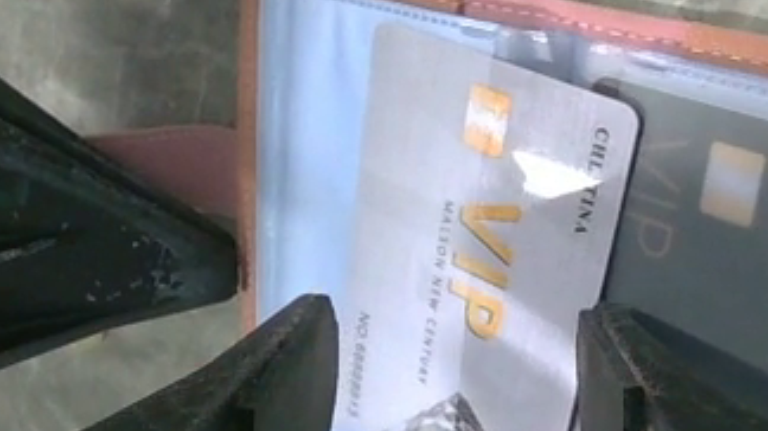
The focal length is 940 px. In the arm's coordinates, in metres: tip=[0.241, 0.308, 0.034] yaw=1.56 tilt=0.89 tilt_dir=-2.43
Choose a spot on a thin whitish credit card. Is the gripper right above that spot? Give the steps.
Thin whitish credit card: at (491, 181)
Where the gripper would land: (531, 283)
Error right in the image ≈ -0.009 m
Error up in the image ≈ 0.017 m
Image right, in the arm's axes = (cos(yaw), sin(yaw)) = (cos(1.56), sin(1.56)) = (0.011, 1.000)
Image up, in the arm's axes = (-sin(yaw), cos(yaw)) = (-1.000, 0.011)
Move = error right × image right + error up × image up = -0.009 × (0.011, 1.000) + 0.017 × (-1.000, 0.011) = (-0.017, -0.009) m
New position = tip + move = (0.241, 0.308) + (-0.017, -0.009) = (0.224, 0.299) m
Distance to move = √((-0.017)² + (-0.009)²) = 0.019 m
Lined up (within 0.02 m)? 0.019 < 0.02, so yes
